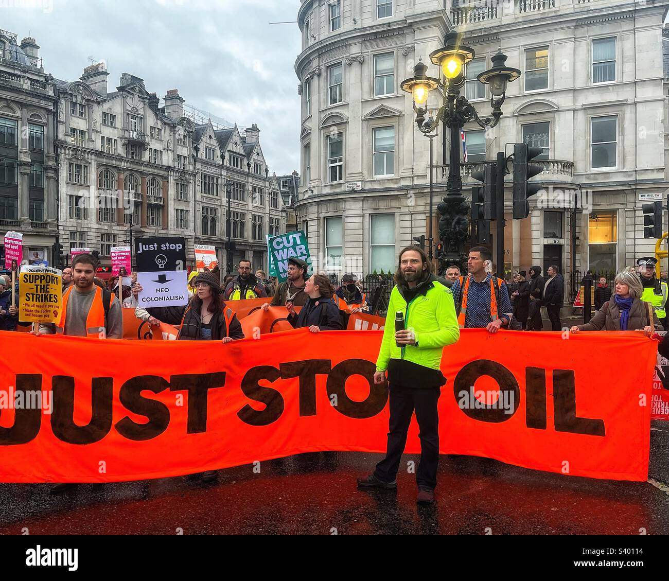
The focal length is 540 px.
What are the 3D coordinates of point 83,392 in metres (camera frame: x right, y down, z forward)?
(-2.25, 0.92, 4.84)

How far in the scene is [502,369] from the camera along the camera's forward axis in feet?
17.6

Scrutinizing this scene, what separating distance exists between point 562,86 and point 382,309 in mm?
14268

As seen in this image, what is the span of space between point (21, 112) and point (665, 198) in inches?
1906

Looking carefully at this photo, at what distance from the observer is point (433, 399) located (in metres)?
4.59

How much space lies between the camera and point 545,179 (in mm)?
24766

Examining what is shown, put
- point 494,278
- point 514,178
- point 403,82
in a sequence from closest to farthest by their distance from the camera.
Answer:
point 494,278
point 514,178
point 403,82

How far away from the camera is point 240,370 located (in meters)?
5.28

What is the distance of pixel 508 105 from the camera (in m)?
26.7

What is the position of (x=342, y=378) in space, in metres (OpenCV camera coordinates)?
(0.09, 0.90, 5.53)

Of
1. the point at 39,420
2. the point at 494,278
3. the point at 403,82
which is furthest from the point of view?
the point at 403,82

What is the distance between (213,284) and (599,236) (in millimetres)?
25454

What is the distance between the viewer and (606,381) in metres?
5.02

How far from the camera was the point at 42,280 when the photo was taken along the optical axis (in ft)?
16.8

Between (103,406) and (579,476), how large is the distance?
4375 mm

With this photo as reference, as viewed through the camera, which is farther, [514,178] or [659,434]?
[514,178]

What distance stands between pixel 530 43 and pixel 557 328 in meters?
17.8

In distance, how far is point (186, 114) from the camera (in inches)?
2596

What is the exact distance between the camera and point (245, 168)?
236 ft

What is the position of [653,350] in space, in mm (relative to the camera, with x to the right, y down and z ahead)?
(2886, 544, 4891)

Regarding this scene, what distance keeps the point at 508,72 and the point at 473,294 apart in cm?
579
